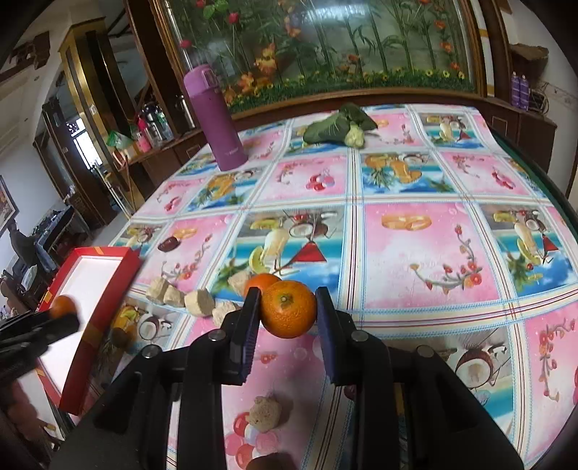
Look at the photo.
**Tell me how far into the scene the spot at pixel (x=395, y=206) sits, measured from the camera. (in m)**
0.225 m

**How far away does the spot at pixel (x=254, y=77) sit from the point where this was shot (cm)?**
105.9 cm

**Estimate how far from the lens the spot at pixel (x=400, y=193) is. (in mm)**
240 mm

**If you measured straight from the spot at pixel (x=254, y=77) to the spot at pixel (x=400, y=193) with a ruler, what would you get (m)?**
1.255 m

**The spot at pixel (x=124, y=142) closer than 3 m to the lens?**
yes

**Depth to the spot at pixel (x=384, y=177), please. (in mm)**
273 mm

